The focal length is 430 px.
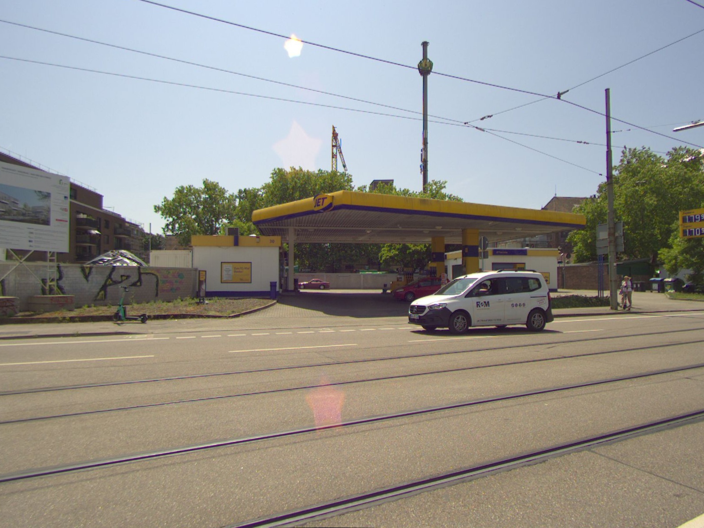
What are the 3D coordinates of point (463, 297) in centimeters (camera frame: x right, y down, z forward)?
(321, 94, 1278)

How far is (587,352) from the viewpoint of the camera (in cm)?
924

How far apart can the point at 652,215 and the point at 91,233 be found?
84082 mm

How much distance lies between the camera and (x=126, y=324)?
13874 millimetres

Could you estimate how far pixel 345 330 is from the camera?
1320cm

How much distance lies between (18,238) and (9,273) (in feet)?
5.40

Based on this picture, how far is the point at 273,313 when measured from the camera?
18291 mm

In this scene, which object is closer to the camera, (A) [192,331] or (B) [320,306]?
(A) [192,331]

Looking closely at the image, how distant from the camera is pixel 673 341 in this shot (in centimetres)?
1086

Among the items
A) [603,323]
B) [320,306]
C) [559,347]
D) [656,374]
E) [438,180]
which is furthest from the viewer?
[438,180]

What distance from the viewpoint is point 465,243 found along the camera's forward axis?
101 feet

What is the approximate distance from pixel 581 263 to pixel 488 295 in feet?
172

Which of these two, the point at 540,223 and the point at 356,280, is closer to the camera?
the point at 540,223

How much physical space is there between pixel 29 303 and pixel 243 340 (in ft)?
38.7

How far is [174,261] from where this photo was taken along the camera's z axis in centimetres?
2509

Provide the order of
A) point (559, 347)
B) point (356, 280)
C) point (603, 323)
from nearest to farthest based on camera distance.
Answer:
point (559, 347), point (603, 323), point (356, 280)

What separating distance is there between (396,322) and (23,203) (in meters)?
14.6

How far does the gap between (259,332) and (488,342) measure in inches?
245

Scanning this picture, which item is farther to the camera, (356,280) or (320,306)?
(356,280)

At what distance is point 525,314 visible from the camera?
13.4 metres

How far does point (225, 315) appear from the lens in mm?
16618

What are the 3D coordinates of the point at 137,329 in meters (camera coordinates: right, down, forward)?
(-6.55, 1.93, 12.90)

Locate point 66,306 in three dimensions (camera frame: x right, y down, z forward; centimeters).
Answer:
(-1138, 162, 1665)
